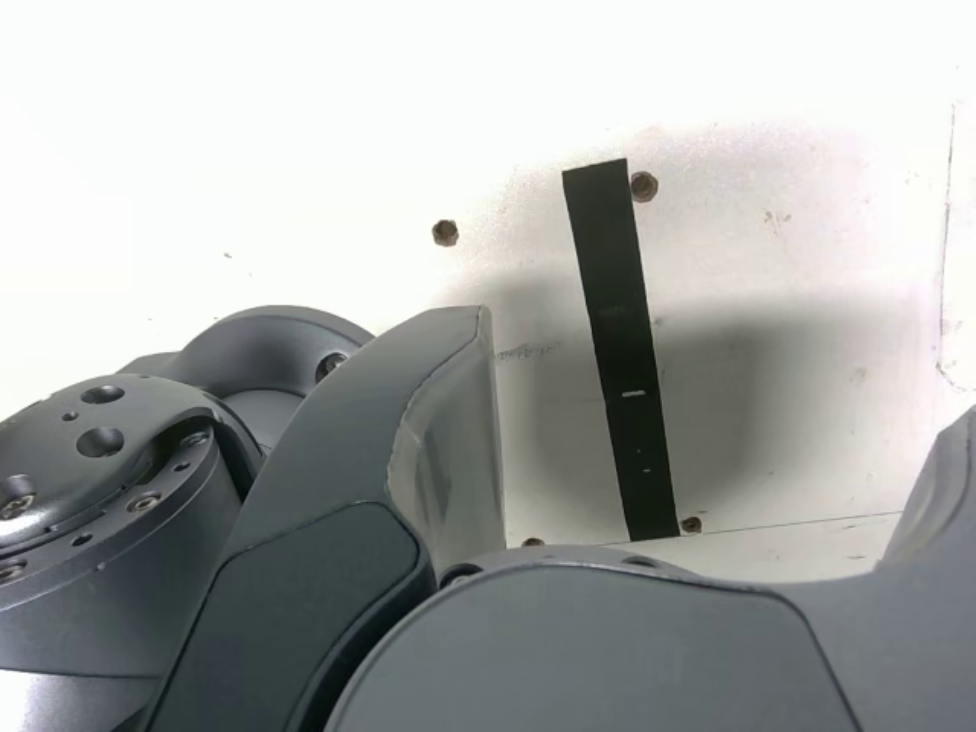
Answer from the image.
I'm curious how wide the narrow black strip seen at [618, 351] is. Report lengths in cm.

2.0 cm

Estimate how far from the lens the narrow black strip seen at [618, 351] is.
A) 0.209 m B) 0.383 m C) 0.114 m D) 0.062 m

A

